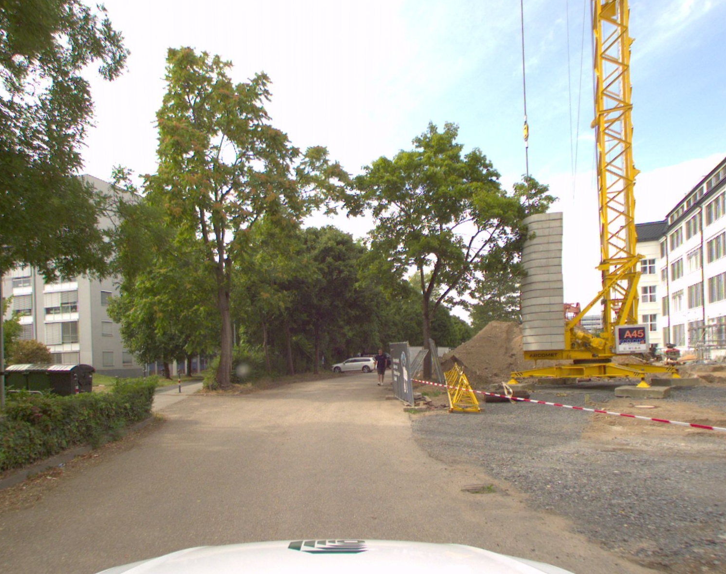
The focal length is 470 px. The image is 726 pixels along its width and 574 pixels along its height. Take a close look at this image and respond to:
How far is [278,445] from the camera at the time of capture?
7.99 metres

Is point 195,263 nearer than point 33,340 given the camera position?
Yes

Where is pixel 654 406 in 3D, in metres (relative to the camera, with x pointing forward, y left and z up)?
(12.50, -7.45, -3.11)

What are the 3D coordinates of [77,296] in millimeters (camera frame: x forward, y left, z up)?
(44979, 28689, -937)

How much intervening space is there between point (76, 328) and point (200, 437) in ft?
144

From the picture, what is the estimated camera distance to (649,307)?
7172 cm

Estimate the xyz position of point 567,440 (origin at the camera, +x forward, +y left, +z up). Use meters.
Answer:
(8.78, -3.79, -2.84)

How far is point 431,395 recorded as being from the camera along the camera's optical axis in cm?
1707

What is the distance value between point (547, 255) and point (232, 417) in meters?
12.9

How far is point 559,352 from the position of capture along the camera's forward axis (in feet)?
61.1

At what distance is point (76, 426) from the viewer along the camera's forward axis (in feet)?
22.9

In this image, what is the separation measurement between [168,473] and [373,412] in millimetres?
7520

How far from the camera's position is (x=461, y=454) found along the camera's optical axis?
297 inches

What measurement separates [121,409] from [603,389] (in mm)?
16041

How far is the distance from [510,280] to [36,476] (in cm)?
7802

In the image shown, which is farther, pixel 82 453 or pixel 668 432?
pixel 668 432

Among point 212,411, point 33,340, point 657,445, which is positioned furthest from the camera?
point 33,340

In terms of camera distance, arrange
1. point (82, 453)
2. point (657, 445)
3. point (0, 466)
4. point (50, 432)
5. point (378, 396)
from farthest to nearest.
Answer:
point (378, 396) > point (657, 445) > point (82, 453) > point (50, 432) > point (0, 466)

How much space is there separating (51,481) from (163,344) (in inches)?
1130

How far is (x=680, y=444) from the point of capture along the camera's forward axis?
846 cm

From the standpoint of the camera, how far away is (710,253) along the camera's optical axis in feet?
179

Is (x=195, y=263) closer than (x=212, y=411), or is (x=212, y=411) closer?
(x=212, y=411)

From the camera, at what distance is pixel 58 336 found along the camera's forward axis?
44811 millimetres
